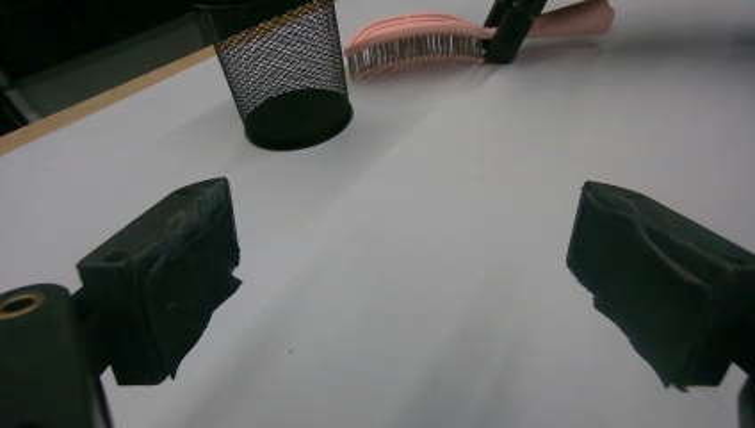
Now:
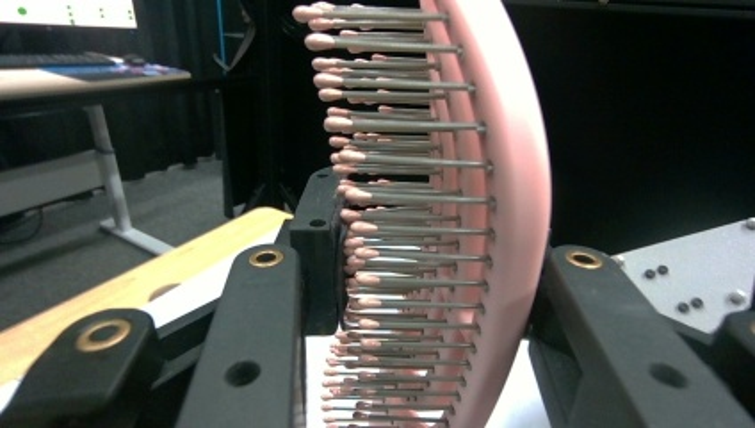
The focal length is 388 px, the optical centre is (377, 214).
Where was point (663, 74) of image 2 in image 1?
out of view
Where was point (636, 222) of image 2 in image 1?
out of view
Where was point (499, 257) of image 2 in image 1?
moved
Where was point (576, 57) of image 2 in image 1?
out of view
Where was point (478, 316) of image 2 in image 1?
moved
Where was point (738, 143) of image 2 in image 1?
out of view
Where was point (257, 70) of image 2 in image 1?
out of view
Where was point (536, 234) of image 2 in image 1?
moved
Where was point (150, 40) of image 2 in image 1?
out of view
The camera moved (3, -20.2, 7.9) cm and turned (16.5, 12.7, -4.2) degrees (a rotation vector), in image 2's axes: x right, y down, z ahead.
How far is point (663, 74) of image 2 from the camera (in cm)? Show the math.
In image 1: out of view, so can't triangulate
Depth ≈ 87.0 cm
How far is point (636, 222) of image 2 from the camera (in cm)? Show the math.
In image 1: out of view, so can't triangulate
Depth ≈ 96.6 cm
